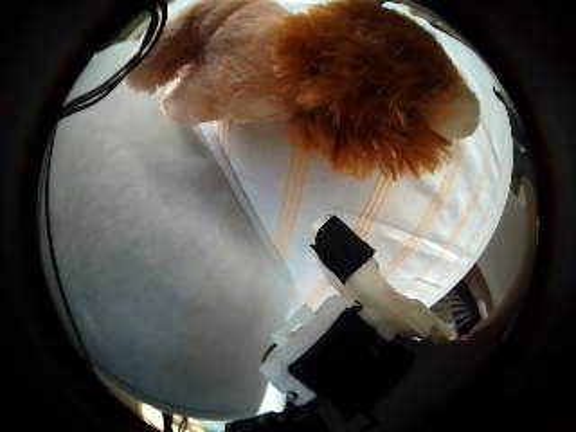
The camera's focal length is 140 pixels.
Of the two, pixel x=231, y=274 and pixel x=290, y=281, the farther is pixel x=290, y=281.
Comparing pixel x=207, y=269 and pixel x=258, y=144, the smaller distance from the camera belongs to pixel x=207, y=269.
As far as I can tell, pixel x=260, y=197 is 11.4 centimeters from the camera.
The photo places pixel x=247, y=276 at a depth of 9.7 centimeters.
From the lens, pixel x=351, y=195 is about 9.7 centimeters away.
